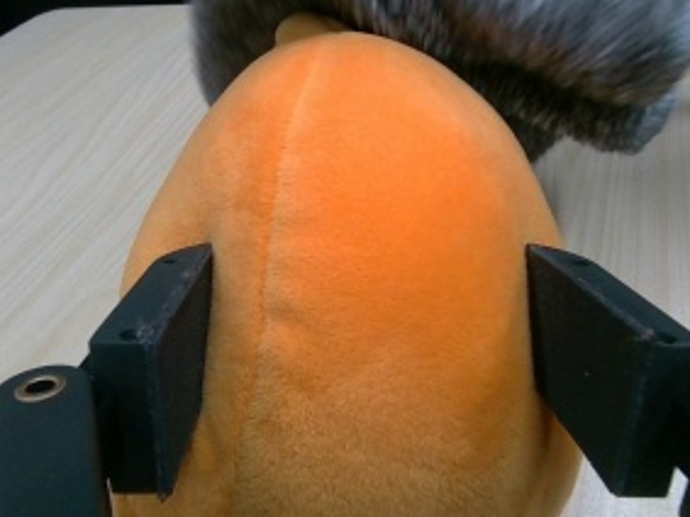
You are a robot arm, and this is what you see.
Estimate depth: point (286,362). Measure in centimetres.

7.5cm

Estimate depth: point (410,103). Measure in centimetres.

9.4cm

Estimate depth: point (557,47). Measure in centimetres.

12.9cm

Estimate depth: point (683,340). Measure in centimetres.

6.8cm

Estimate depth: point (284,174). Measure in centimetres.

8.2cm

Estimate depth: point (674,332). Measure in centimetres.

6.9cm

